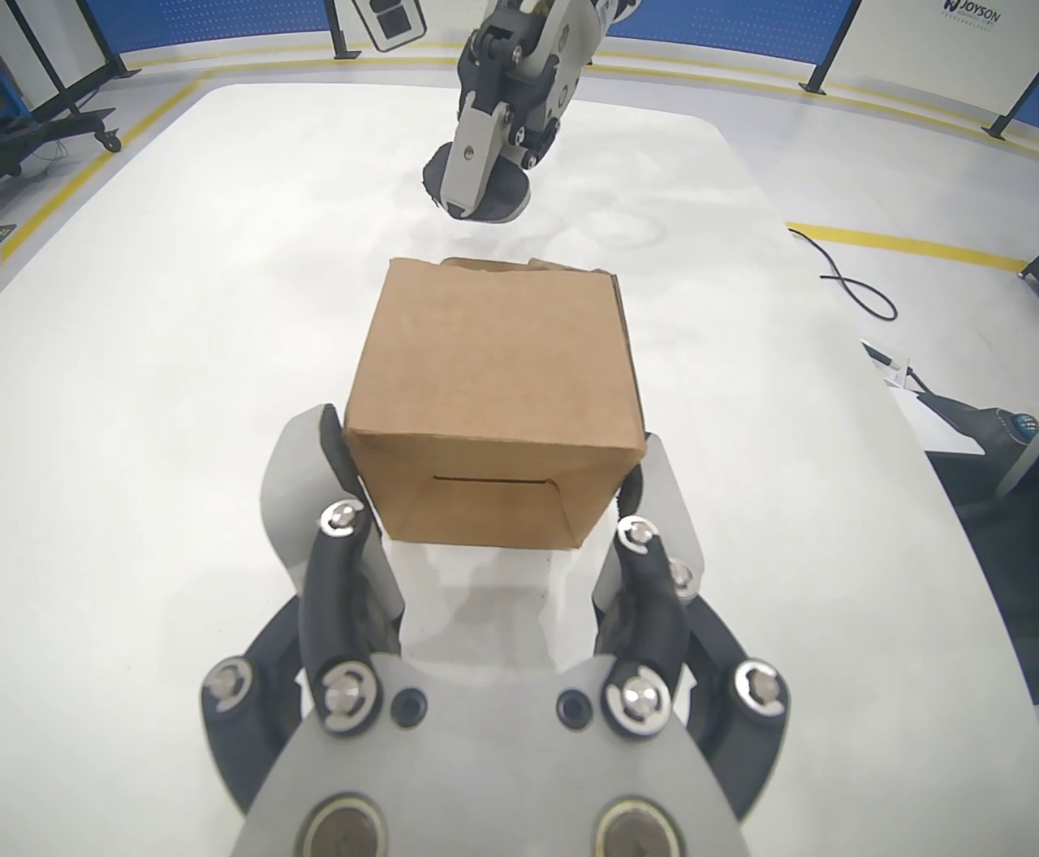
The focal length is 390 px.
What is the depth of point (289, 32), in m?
2.130
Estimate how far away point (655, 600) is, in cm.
7.5
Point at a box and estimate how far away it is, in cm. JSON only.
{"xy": [496, 358], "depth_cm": 11.0}
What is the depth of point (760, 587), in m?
0.163
